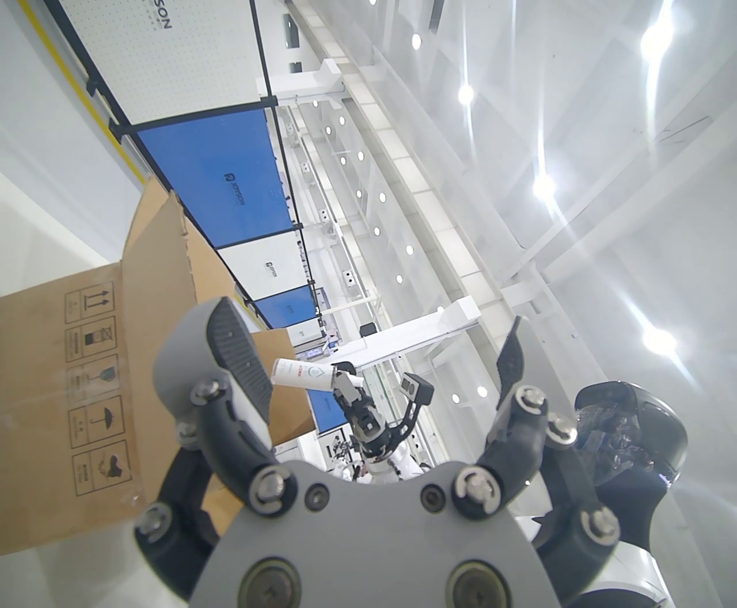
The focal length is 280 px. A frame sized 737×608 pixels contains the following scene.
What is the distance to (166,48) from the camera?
1558 millimetres

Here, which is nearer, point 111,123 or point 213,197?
point 111,123

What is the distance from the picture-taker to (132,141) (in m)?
1.92

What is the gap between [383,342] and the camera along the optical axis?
4.91 meters

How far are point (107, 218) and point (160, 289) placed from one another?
1949 mm

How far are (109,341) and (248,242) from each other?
3.24m

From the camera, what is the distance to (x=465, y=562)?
0.05 m

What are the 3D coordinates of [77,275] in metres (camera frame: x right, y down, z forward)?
(-0.299, -0.028, 0.257)

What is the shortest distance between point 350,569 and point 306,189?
26.250 feet

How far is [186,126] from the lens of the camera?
1.96 meters

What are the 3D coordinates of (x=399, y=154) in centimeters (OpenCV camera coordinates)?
(47.2, -307.6, 562.8)

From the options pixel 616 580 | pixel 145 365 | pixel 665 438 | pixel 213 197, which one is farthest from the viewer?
pixel 213 197

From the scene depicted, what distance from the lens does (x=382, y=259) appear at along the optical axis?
23.836 ft

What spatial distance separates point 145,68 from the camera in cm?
160.5

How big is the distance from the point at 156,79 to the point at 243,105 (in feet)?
1.80

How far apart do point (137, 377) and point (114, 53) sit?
2.44 m

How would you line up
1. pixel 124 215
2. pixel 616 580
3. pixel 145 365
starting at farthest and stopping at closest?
1. pixel 124 215
2. pixel 616 580
3. pixel 145 365

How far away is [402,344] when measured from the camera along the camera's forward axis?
487.9cm

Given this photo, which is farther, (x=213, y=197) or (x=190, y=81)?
(x=213, y=197)

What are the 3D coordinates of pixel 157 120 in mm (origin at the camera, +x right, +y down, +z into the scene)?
(-1586, -1322, 1873)

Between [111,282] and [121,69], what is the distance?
7.787 ft

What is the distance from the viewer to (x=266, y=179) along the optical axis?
254.0 cm
